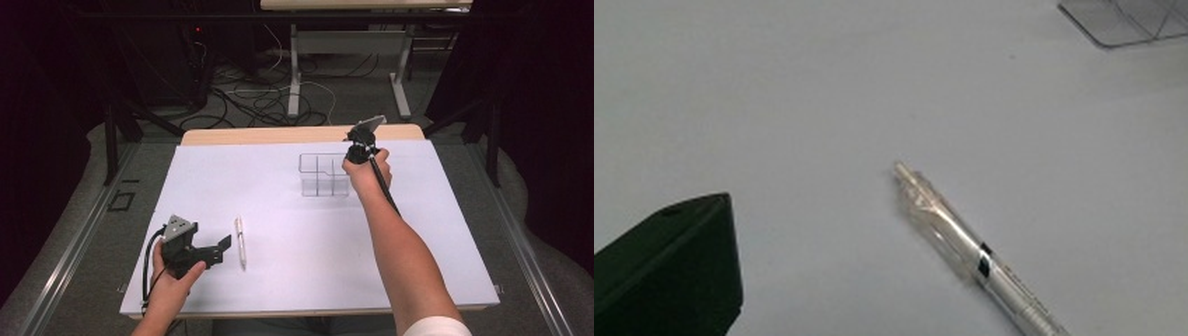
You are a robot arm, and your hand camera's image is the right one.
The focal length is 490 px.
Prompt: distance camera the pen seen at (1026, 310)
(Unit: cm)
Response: 16.8 centimetres

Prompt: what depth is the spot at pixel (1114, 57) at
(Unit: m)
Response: 0.301 metres

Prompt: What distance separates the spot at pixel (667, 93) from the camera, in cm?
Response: 24.2 centimetres

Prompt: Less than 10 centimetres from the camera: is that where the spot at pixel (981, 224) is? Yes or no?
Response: no

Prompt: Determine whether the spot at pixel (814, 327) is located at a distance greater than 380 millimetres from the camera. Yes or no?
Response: no

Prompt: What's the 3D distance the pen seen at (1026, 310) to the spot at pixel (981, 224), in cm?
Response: 4.4 centimetres

